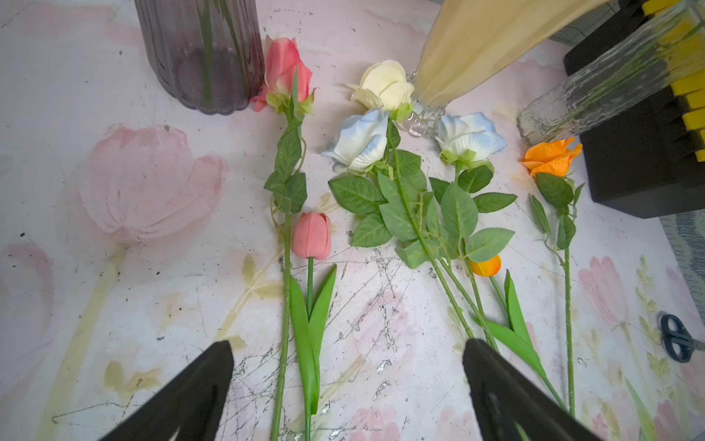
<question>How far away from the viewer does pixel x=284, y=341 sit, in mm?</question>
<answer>225</answer>
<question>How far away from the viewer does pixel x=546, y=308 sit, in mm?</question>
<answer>343</answer>
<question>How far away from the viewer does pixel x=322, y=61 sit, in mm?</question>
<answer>326</answer>
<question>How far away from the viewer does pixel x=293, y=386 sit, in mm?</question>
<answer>221</answer>
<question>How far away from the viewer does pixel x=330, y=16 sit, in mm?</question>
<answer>352</answer>
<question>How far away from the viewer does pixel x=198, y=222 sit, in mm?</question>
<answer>229</answer>
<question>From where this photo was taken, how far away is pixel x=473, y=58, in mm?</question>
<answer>233</answer>
